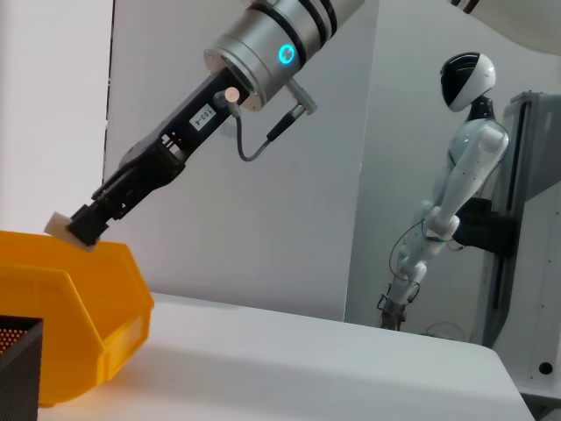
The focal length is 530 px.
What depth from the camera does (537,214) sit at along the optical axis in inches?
75.05

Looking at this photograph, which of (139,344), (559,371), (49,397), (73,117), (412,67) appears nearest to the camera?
(49,397)

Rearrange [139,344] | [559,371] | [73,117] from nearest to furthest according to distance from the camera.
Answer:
1. [139,344]
2. [73,117]
3. [559,371]

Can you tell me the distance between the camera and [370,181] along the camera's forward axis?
7.902ft

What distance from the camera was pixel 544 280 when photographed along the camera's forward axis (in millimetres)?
1912

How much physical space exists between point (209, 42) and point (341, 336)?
47.8 cm

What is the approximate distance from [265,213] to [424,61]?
1768 mm

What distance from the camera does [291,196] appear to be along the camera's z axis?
2.711ft

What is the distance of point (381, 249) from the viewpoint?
7.949ft

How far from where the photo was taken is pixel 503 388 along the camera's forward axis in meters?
0.600

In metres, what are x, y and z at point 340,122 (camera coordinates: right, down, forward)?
(0.100, -0.137, 0.809)

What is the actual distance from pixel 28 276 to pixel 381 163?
6.889 ft

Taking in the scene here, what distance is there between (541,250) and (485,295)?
29.1cm

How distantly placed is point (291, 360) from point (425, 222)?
1.431 meters

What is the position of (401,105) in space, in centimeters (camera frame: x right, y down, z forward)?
(56.0, -47.3, 236.2)

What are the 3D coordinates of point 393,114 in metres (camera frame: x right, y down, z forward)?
(0.524, -0.436, 2.370)

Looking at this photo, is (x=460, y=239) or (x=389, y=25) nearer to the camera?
(x=460, y=239)

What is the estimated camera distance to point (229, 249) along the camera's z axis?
0.845m

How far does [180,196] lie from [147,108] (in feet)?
0.480

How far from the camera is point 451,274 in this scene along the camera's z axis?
223.0 cm

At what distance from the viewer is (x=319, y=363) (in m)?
0.612

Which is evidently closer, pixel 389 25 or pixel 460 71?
pixel 460 71

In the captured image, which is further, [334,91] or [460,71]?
[460,71]
